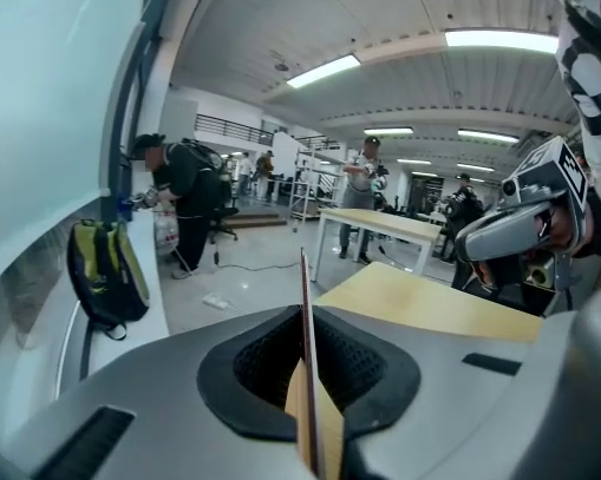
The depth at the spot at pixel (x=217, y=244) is two hundred thirty-two centimetres.
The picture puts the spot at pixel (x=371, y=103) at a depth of two hundred eighty-four centimetres.
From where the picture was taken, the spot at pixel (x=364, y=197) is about two hundred nineteen centimetres away.
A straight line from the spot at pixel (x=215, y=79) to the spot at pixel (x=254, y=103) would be ninety-four centimetres long.
